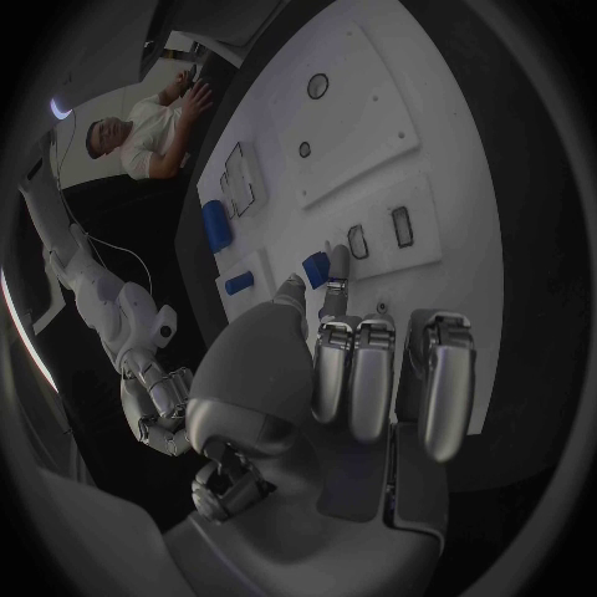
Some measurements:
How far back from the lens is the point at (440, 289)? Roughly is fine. 11 centimeters.
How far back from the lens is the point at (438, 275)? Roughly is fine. 11 centimeters.
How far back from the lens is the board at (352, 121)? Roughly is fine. 10 centimeters.
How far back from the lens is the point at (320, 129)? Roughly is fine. 11 centimeters.
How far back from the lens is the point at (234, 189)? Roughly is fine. 18 centimeters.
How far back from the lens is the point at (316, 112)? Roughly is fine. 11 centimeters.
